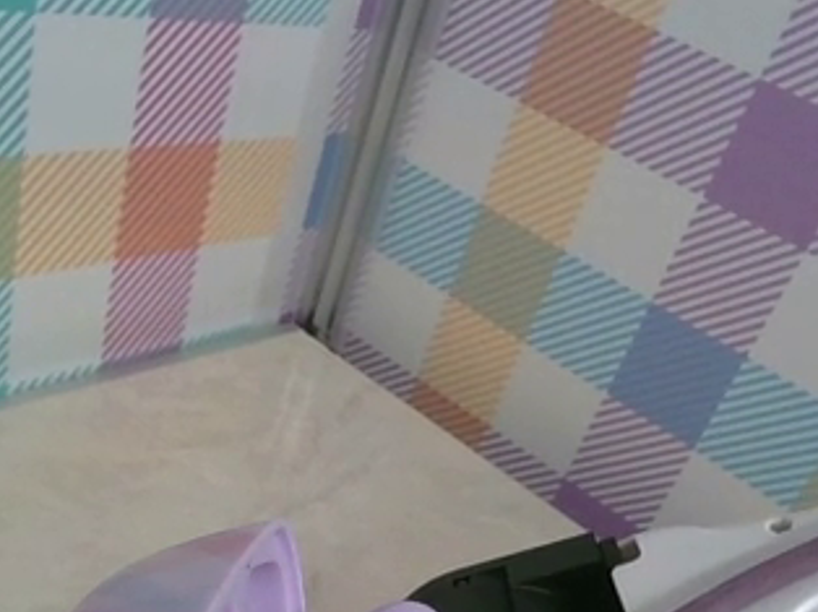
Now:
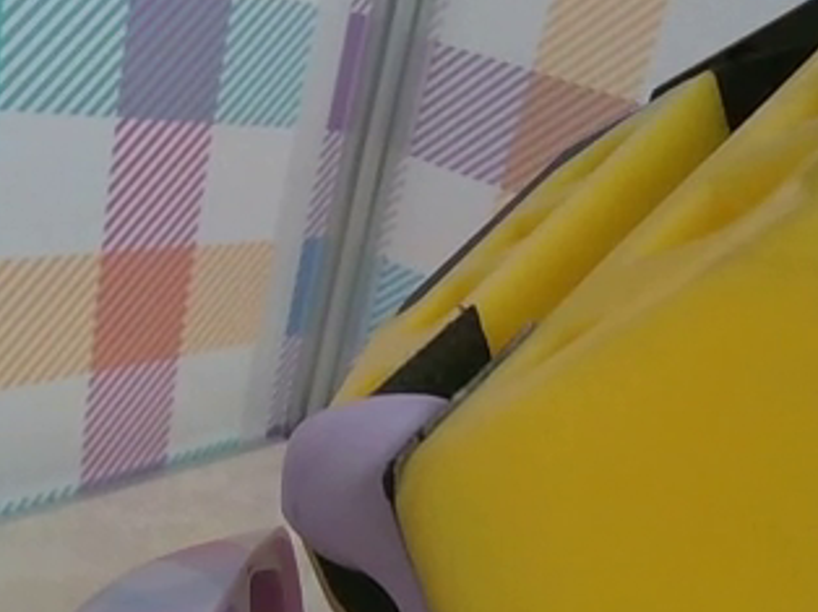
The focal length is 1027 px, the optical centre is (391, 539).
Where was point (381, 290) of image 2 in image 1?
[398, 189]
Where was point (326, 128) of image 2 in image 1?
[355, 27]
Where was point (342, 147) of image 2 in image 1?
[369, 45]
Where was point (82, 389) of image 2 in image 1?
[106, 276]
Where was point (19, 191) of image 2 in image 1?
[54, 90]
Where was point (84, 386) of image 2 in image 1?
[108, 273]
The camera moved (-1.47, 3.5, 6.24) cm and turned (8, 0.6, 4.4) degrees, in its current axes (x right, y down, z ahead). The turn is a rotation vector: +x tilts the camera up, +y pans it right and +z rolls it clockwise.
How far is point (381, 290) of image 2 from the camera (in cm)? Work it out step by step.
Same point in image 1: (398, 189)
Lens distortion: small
Without the rotation = (398, 189) rotated by (-8, -0.6, -4.4) degrees = (367, 343)
Disparity in y = 343 - 290 = 53 px
Pixels from centre = 343 - 539 = -196 px
Depth = (focal length × move down - pixels from centre × move ahead) / disparity = (1027 × 3.5 - (-196) × 6.24) / 53 = (3594.5 - (-1223.04)) / 53 = 4817.54 / 53 = 90.9 cm
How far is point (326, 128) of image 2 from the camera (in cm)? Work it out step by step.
Same point in image 1: (355, 27)
Lens distortion: small
Without the rotation = (355, 27) rotated by (-8, -0.6, -4.4) degrees = (315, 199)
Disparity in y = 199 - 128 = 71 px
Pixels from centre = 199 - 539 = -340 px
Depth = (focal length × move down - pixels from centre × move ahead) / disparity = (1027 × 3.5 - (-340) × 6.24) / 71 = (3594.5 - (-2121.6)) / 71 = 5716.1 / 71 = 80.5 cm
